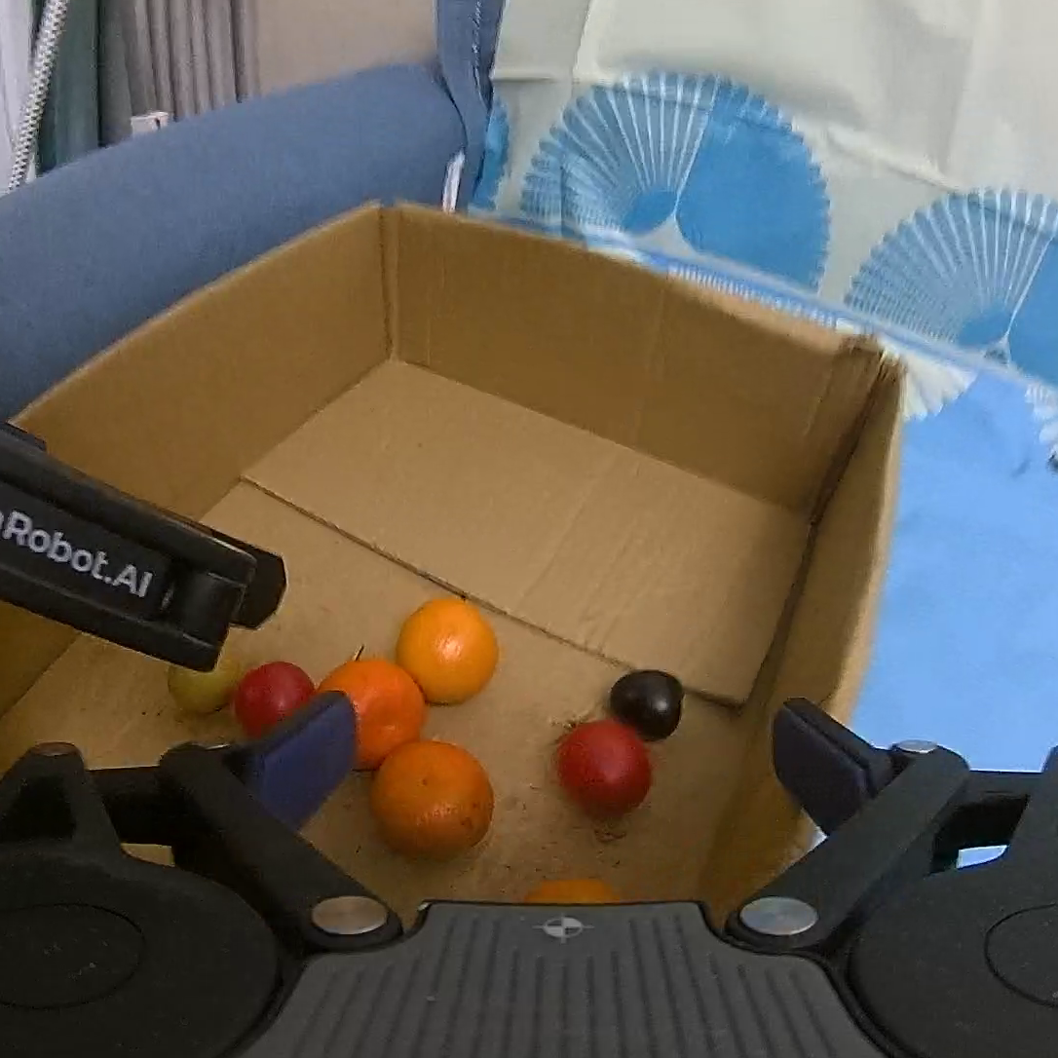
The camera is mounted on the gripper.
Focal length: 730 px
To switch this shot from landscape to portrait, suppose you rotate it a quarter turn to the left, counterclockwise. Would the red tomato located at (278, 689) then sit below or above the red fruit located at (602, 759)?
Below.
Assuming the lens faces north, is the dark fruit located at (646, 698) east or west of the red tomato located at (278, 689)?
East.
